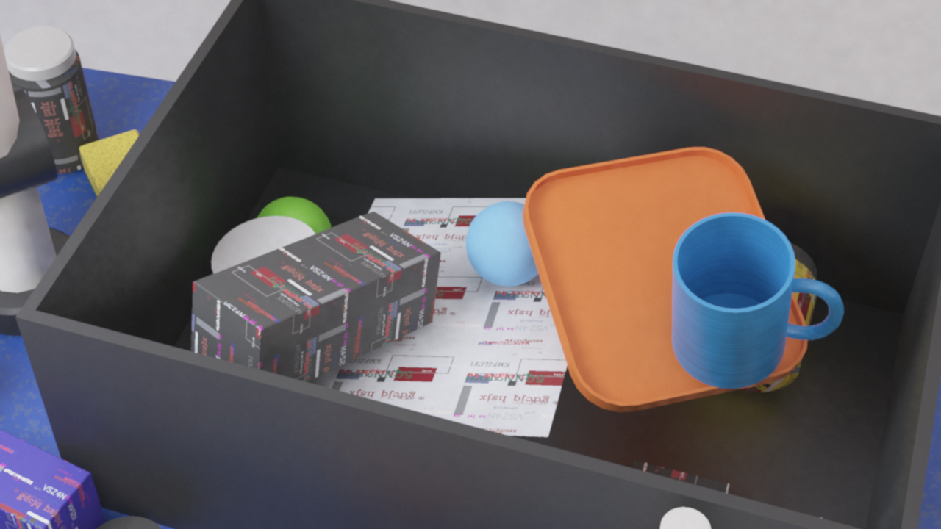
Checking: how far is the tray near column 626, row 268 from the ball near column 501, row 245 in centimeters?
Answer:
10
Of the jar near column 54, row 90 and the ball near column 501, row 245, which lies nearer to the camera?
Answer:
ball
What's the range from the camera to the tray near column 626, row 268 in centimeters?
Answer:
119
What is the depth value of the mug near column 738, row 278 in centimeters?
Answer:
116
What's the depth of the spot at column 924, row 283 in this frame in centimeters?
Answer:
121
Checking: how far is the spot at column 884, row 92 from my camera right now in centimeters?
Answer:
262
From the mug near column 738, row 278, how far is the jar near column 54, row 90 in centimeters?
Answer:
63
